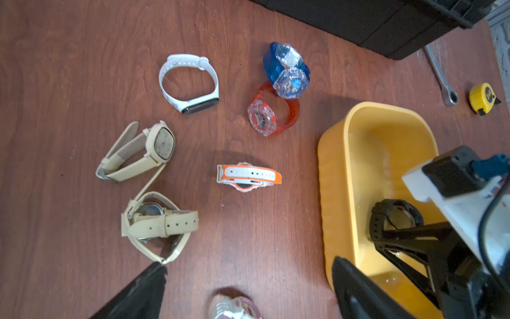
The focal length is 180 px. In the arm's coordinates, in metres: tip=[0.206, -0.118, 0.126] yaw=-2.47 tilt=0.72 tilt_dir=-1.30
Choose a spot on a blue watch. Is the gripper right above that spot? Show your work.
Blue watch: at (287, 71)
Where the gripper would land: (219, 228)
Offset right in the picture ~ 0.066 m
Offset up in the picture ~ 0.166 m
Picture right, in the arm's axes = (cos(yaw), sin(yaw)) = (cos(-2.47), sin(-2.47)) = (-0.783, -0.622)
Picture up, in the arm's axes = (-sin(yaw), cos(yaw)) = (0.622, -0.783)
Move = offset right * picture right + offset up * picture up = 0.066 * (-0.783, -0.622) + 0.166 * (0.622, -0.783) = (0.052, -0.171) m
Target = tip + move = (0.206, -0.118) + (0.052, -0.171) = (0.258, -0.289) m
Distance to move = sqrt(0.052**2 + (-0.171)**2) = 0.179 m
Lined up (within 0.02 m)? 0.179 >= 0.02, so no
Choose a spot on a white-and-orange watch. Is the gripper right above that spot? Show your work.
White-and-orange watch: at (245, 176)
Where the gripper would land: (219, 228)
Offset right in the picture ~ 0.018 m
Offset up in the picture ~ 0.052 m
Picture right, in the arm's axes = (cos(yaw), sin(yaw)) = (cos(-2.47), sin(-2.47)) = (-0.783, -0.622)
Picture up, in the arm's axes = (-sin(yaw), cos(yaw)) = (0.622, -0.783)
Move = offset right * picture right + offset up * picture up = 0.018 * (-0.783, -0.622) + 0.052 * (0.622, -0.783) = (0.018, -0.052) m
Target = tip + move = (0.206, -0.118) + (0.018, -0.052) = (0.224, -0.170) m
Distance to move = sqrt(0.018**2 + (-0.052)**2) = 0.055 m
Lined up (within 0.02 m)? 0.055 >= 0.02, so no
